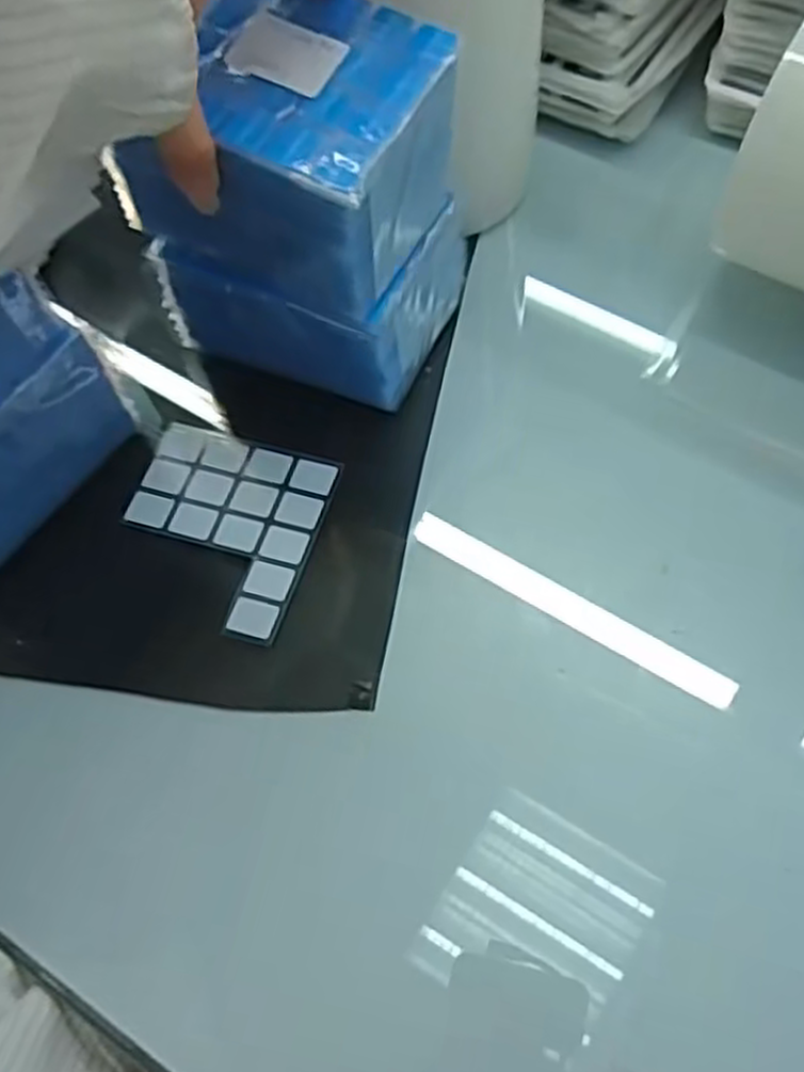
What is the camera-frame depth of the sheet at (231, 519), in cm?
39.6
